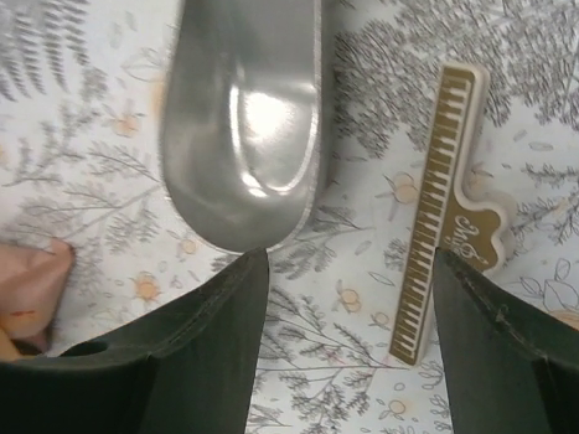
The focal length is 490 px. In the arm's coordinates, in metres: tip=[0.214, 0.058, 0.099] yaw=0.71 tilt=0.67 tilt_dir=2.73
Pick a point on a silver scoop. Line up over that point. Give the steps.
Silver scoop: pixel (246, 117)
Where the gripper would land: (413, 189)
Gap right in the picture ≈ -0.086 m
Gap up in the picture ≈ 0.030 m
Picture right, in the arm's axes = (cos(yaw), sin(yaw)) = (cos(0.71), sin(0.71)) = (0.758, 0.652)
Picture up, in the arm's axes = (-sin(yaw), cos(yaw)) = (-0.652, 0.758)
Move = gap right × picture right + gap up × picture up = -0.086 × (0.758, 0.652) + 0.030 × (-0.652, 0.758) = (-0.085, -0.033) m
Target = tip + move = (0.214, 0.058) + (-0.085, -0.033) = (0.129, 0.025) m
Length of the move = √((-0.085)² + (-0.033)²) = 0.091 m
Lined up to begin with (within 0.02 m)? 0.091 ≥ 0.02, so no
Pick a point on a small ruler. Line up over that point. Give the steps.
Small ruler: pixel (460, 223)
Where the gripper would land: (413, 189)
Gap right in the picture ≈ 0.024 m
Gap up in the picture ≈ -0.010 m
Picture right, in the arm's axes = (cos(yaw), sin(yaw)) = (cos(0.71), sin(0.71)) = (0.758, 0.652)
Picture up, in the arm's axes = (-sin(yaw), cos(yaw)) = (-0.652, 0.758)
Move = gap right × picture right + gap up × picture up = 0.024 × (0.758, 0.652) + (-0.010) × (-0.652, 0.758) = (0.025, 0.008) m
Target = tip + move = (0.214, 0.058) + (0.025, 0.008) = (0.239, 0.066) m
Length of the move = √(0.025² + 0.008²) = 0.026 m
Lined up to begin with (within 0.02 m)? 0.026 ≥ 0.02, so no
